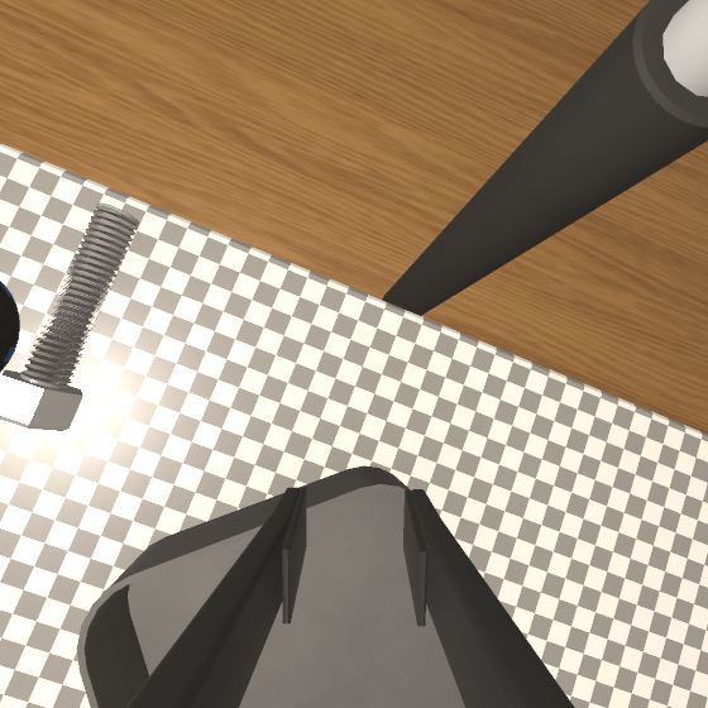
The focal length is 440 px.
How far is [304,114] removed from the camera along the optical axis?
104.1 centimetres

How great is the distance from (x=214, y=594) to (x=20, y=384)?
0.15m

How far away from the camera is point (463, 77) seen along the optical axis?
110.2cm

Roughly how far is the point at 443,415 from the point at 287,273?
114 mm

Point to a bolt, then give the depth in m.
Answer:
[60,350], 0.197 m

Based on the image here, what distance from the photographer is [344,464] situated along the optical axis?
230mm

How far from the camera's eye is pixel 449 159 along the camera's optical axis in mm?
1078

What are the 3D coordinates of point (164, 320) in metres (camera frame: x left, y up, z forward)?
(0.097, 0.017, 0.224)

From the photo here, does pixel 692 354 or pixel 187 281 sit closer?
pixel 187 281

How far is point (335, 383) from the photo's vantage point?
9.16 inches

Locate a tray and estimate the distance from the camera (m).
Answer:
[334, 616], 0.220 m

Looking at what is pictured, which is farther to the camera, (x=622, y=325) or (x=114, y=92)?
(x=622, y=325)

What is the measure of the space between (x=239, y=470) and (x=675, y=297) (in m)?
1.28

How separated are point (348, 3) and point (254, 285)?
118.7 cm

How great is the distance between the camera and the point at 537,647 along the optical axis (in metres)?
0.23

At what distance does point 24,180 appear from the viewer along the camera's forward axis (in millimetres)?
221

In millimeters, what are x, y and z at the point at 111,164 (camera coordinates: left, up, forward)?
(540, 422, 975)

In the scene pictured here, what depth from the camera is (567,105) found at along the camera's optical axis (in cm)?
31.7
